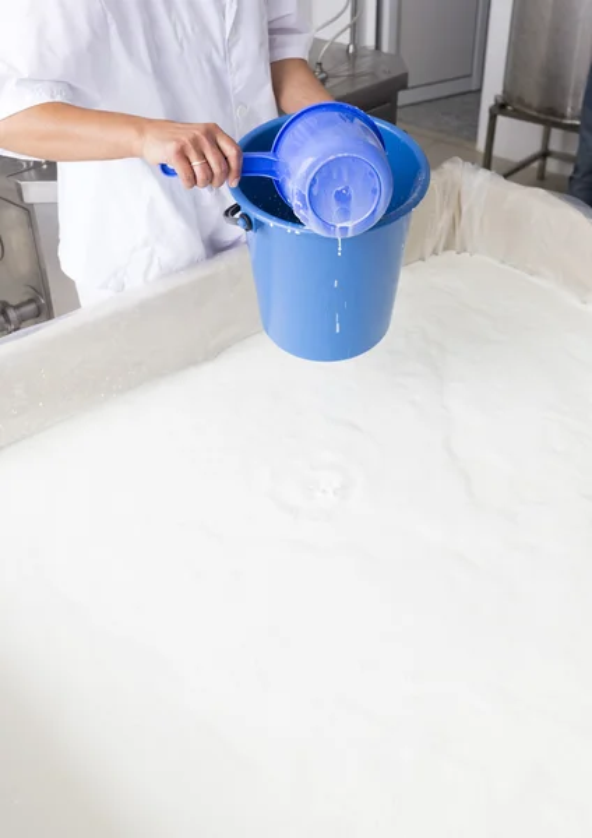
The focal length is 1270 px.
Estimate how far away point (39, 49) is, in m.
1.59
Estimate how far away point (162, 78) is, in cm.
175.5
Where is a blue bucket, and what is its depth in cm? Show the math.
Location: (324, 268)
Opposite edges: (305, 358), (377, 120)
Span in pixels = √((377 - 305)² + (358 - 120)²) = 249 px
Physical span ≈ 32.9 cm
Depth = focal length · physical span / span in pixels = 1270 · 32.9 / 249 = 167.8 cm
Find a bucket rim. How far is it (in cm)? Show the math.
Location: (383, 222)
Opposite edges: (231, 192), (429, 173)
Span in pixels = √((429 - 231)² + (192 - 173)²) = 199 px
Physical span ≈ 25.3 cm
Depth = focal length · physical span / span in pixels = 1270 · 25.3 / 199 = 161.5 cm
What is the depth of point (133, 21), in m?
1.68
